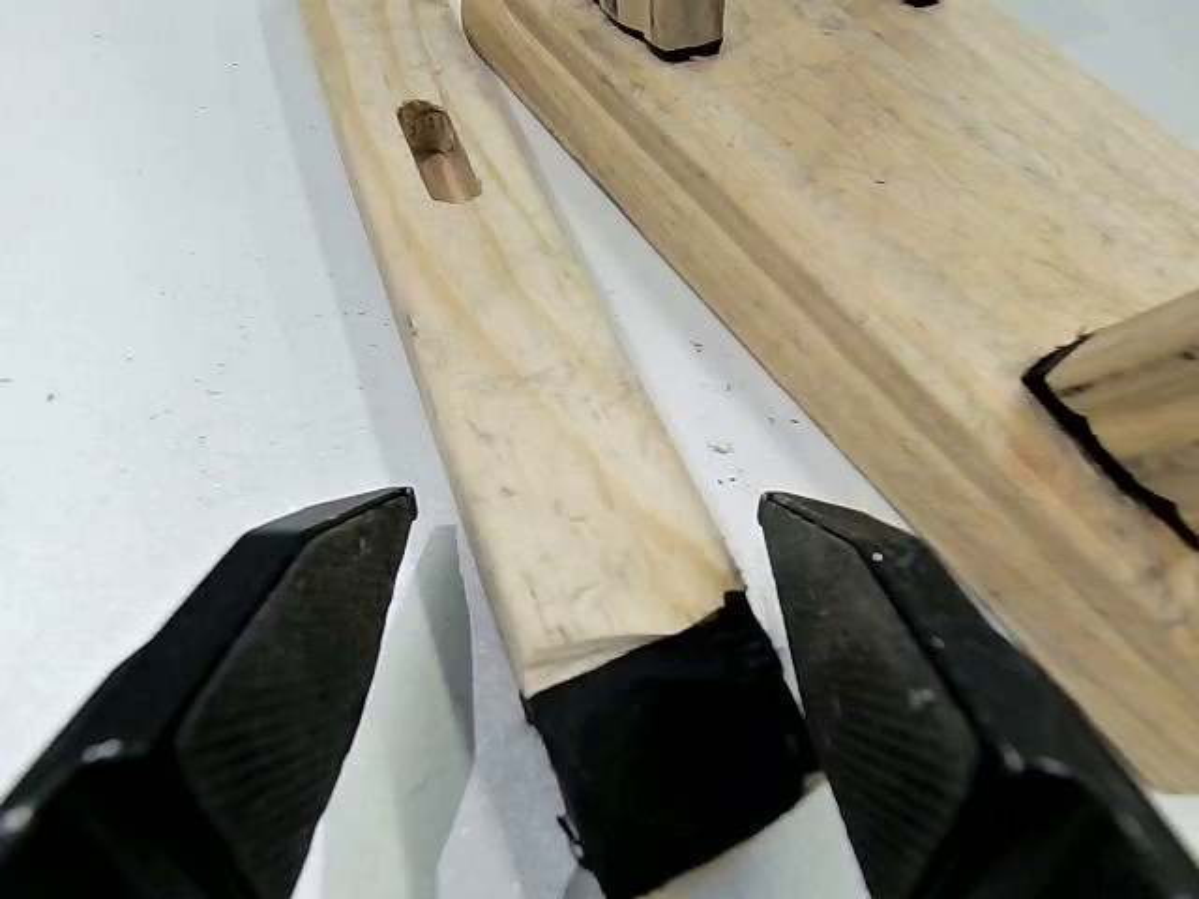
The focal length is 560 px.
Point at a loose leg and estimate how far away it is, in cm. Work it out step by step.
Pixel: (508, 375)
Edge pixels: (443, 458), (641, 388)
Size in pixels = √((641 − 443)² + (458 − 388)²) = 210 px
Real size ≈ 3.8 cm
Distance from the camera = focal length × real size ÷ size in pixels = 560 × 3.8 ÷ 210 = 10.1 cm
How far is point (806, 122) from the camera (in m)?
0.14
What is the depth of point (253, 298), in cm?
12.7
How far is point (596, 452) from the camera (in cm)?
9.6
